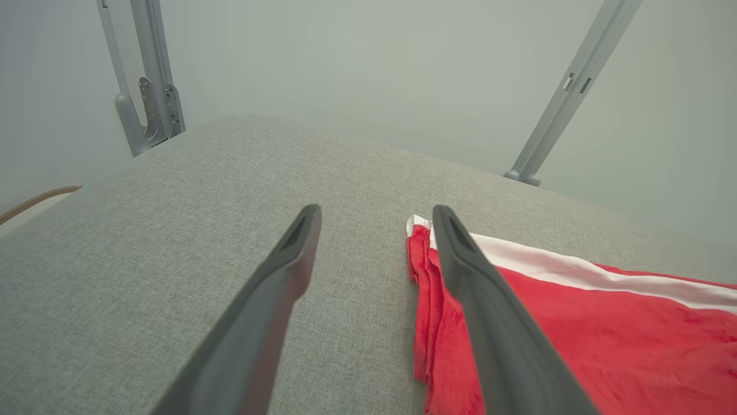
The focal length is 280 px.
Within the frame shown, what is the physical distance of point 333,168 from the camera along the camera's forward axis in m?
0.326

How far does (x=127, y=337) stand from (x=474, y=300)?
0.633 feet

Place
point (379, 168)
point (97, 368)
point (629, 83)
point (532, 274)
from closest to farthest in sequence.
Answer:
1. point (97, 368)
2. point (532, 274)
3. point (379, 168)
4. point (629, 83)

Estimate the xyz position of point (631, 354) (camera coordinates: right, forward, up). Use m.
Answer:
(0.185, 0.187, -0.110)

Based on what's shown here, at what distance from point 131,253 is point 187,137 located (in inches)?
7.17

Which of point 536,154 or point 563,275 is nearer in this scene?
point 563,275

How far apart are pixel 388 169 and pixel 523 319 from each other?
0.292 m

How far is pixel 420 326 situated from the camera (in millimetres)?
184

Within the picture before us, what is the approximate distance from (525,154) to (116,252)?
29.83 inches

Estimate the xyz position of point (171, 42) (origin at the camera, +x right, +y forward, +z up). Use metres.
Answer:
(-0.465, 0.634, 0.368)

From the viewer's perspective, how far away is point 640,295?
8.97 inches

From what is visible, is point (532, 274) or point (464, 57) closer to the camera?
point (532, 274)

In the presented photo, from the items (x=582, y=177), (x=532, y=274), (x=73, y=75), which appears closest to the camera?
(x=532, y=274)

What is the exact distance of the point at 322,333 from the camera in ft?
0.590

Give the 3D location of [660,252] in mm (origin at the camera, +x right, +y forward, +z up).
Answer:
(357, 328, -66)

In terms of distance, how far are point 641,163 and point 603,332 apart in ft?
2.241

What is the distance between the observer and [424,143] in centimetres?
69.9

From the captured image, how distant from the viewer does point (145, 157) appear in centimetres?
28.6

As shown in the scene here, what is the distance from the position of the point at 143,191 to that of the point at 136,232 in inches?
2.08

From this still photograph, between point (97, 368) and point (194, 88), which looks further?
point (194, 88)

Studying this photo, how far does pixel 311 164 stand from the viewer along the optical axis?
32.6cm

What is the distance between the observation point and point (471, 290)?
0.254 ft

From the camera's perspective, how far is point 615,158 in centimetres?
65.1
